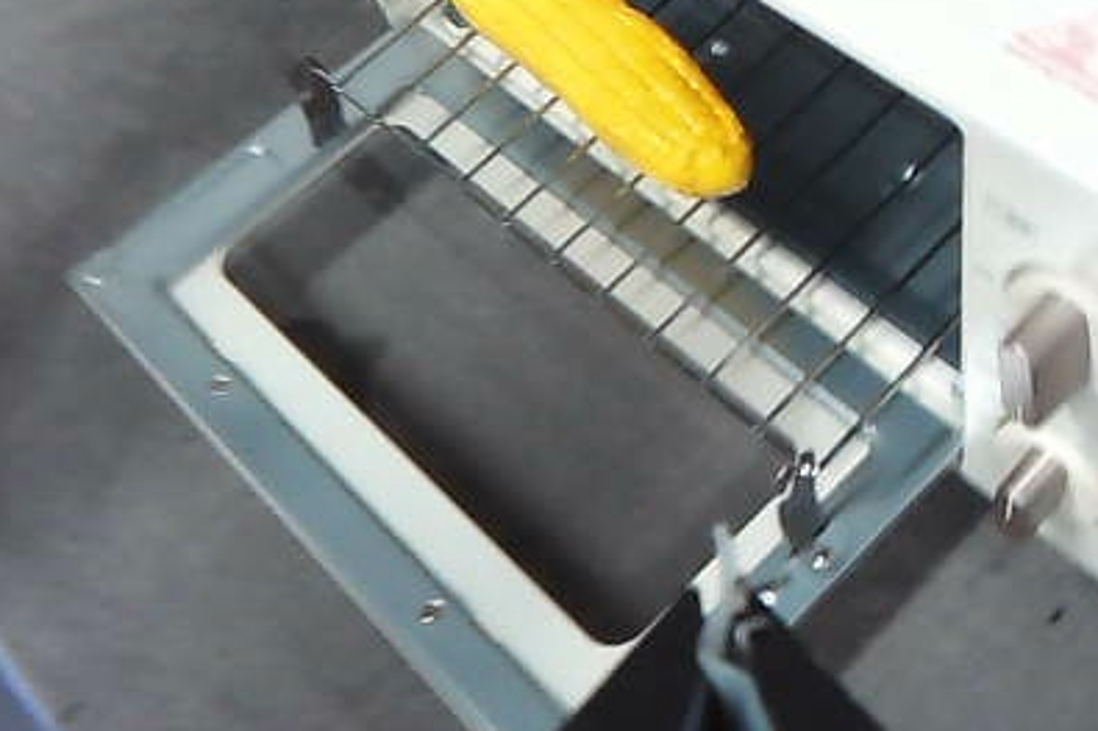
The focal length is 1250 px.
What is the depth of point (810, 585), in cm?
39.6
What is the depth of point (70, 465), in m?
0.485
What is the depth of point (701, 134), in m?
0.359
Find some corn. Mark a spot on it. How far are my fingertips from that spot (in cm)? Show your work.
Where the fingertips would meet: at (721, 618), depth ≈ 13.4 cm
Corn: at (599, 51), depth ≈ 36.9 cm
Ahead = object depth − fingertip depth = 36.9 − 13.4 = 23.5 cm
Right of the fingertips ≈ -3.6 cm
Down from the fingertips ≈ -12.2 cm
Total distance = √(ahead² + right² + down²) = √(23.5² + (-3.6)² + (-12.2)²) = 26.7 cm
